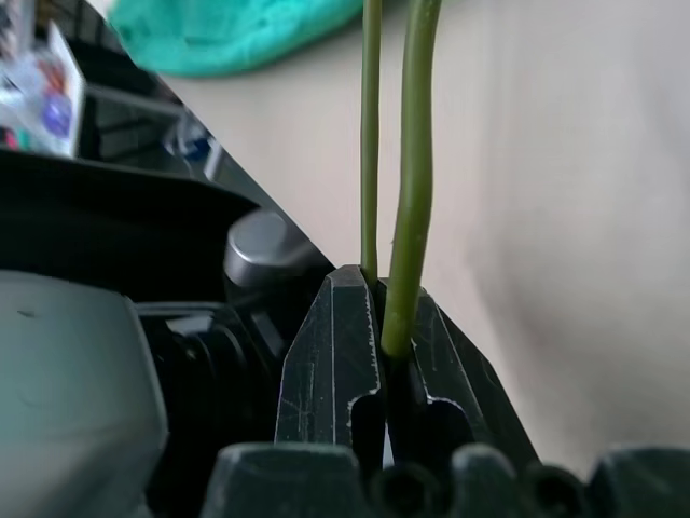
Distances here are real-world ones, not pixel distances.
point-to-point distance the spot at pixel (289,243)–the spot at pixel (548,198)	27.2 centimeters
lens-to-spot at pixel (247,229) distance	37.6 centimeters
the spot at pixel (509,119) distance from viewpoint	12.1 centimeters
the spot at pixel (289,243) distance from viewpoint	36.6 centimeters
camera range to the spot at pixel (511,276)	11.8 centimeters
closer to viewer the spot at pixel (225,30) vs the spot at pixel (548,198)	the spot at pixel (548,198)
